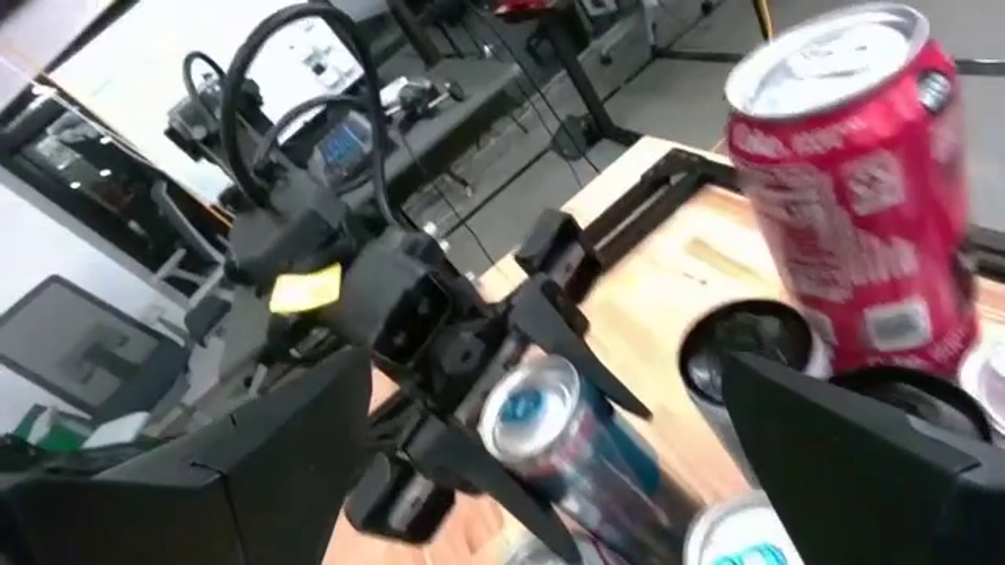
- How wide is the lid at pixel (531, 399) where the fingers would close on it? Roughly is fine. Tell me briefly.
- Probably around 5 centimeters.
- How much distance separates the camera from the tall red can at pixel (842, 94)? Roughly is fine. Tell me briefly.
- Looks like 14 centimeters.
